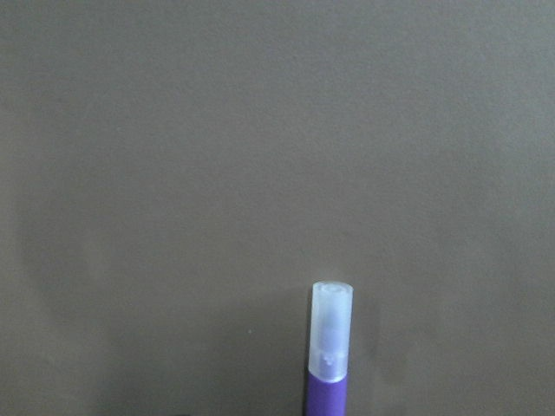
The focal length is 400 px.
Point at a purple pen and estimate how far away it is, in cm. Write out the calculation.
Pixel: (332, 296)
Edges: (310, 348), (348, 350)
Span in pixels = sqrt((348 - 310)**2 + (350 - 348)**2) = 38 px
Real span ~ 1.5 cm
Distance = focal length * real span / span in pixels = 400 * 1.5 / 38 = 15.8 cm
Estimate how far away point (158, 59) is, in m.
0.152
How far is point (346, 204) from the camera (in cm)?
15.9
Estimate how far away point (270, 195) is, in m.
0.159
